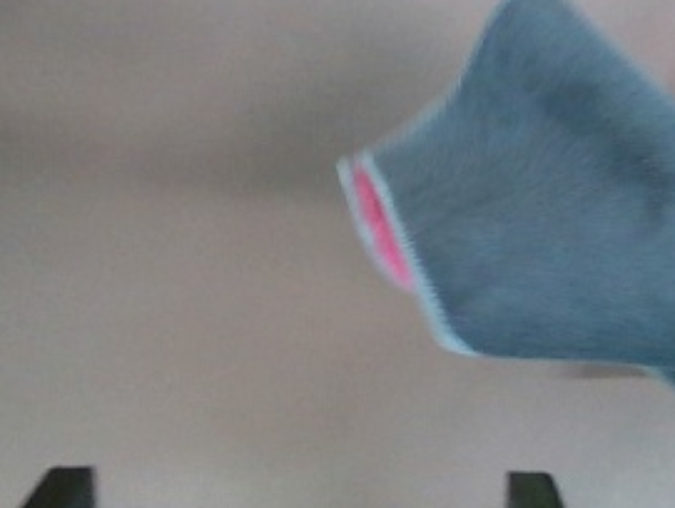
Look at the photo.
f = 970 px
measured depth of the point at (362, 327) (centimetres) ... 71.2
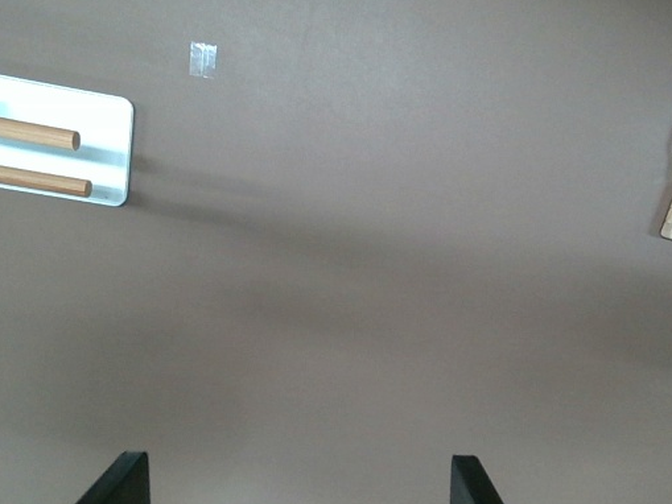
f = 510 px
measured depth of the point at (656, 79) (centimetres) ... 52.3
